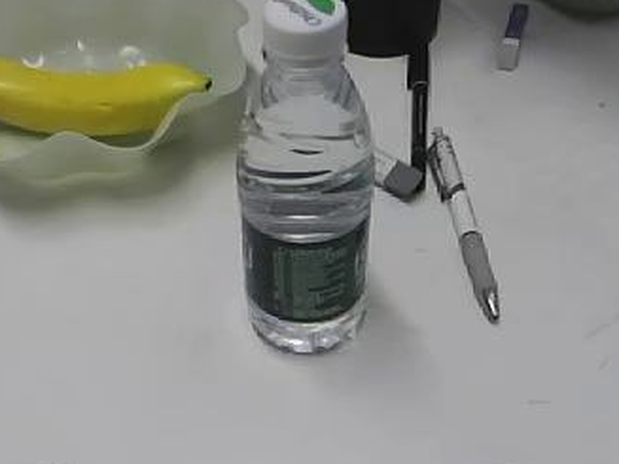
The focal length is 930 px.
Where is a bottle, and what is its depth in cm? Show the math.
Location: (305, 163)
Opposite edges: (237, 170), (371, 170)
Size in the image = 371 - 237 = 134 px
True size ~ 5.5 cm
Distance = focal length * true size / size in the image = 930 * 5.5 / 134 = 38.2 cm
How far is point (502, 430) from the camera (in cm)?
41.7
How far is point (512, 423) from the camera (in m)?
0.420
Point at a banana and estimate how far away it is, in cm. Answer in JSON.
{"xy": [99, 105], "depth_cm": 53.7}
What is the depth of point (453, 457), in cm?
40.9
